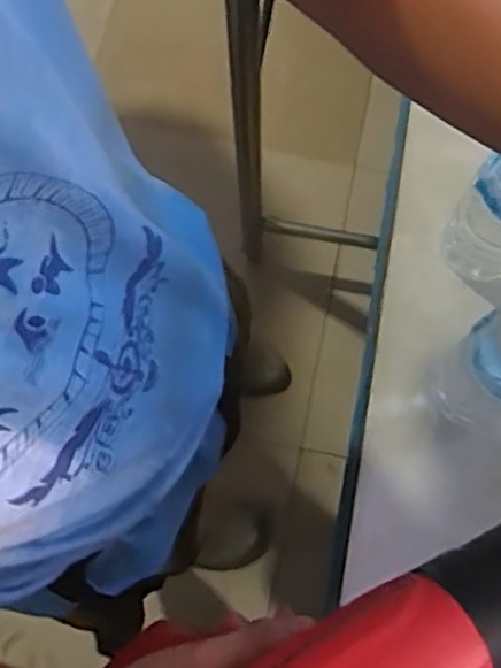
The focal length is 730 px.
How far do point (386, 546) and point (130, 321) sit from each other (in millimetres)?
260

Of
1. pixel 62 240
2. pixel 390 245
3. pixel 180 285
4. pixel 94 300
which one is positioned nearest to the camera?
pixel 62 240

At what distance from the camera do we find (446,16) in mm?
308

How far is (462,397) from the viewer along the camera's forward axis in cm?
53.9

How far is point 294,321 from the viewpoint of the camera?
1.510 meters

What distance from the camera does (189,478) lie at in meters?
0.534

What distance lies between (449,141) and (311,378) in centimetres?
93.5

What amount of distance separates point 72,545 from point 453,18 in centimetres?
33.1

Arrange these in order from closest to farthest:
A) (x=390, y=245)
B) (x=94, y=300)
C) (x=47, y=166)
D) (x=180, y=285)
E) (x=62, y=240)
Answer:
(x=47, y=166), (x=62, y=240), (x=94, y=300), (x=180, y=285), (x=390, y=245)

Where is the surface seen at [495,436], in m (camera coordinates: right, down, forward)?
(0.182, 0.074, 0.532)

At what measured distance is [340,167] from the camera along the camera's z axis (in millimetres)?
1604

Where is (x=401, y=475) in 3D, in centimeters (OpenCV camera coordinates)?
(11.1, 10.2, 53.1)

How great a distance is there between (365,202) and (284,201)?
0.605 feet

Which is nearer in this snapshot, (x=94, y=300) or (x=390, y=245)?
(x=94, y=300)

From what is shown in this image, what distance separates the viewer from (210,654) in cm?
36.5

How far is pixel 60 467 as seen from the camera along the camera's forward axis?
35.9cm

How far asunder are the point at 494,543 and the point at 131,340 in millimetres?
218

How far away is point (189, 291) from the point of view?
1.346 feet

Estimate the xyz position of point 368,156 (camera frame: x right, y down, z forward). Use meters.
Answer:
(0.263, -0.394, 1.586)

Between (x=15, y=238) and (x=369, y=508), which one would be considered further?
(x=369, y=508)

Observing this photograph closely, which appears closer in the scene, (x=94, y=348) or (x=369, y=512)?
(x=94, y=348)

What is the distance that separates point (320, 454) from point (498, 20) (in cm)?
122.1

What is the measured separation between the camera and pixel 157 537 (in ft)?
1.724
